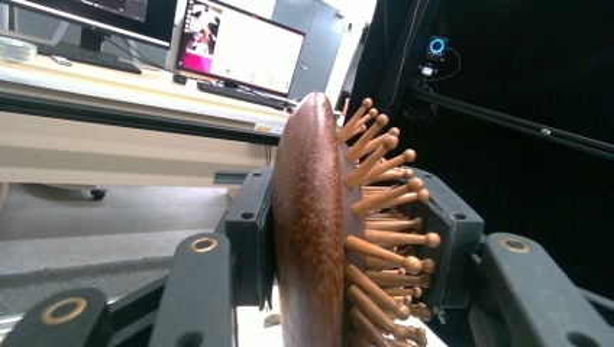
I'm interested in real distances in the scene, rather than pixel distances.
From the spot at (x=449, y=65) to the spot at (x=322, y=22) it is 3.61 m.
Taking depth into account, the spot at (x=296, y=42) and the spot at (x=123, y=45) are 0.88 m apart.
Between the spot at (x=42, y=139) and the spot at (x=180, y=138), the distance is 0.45 m.
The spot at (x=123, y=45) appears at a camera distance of 1.57 m.
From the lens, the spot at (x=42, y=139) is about 1.08 m away.
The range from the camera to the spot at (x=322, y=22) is 4.50 m.
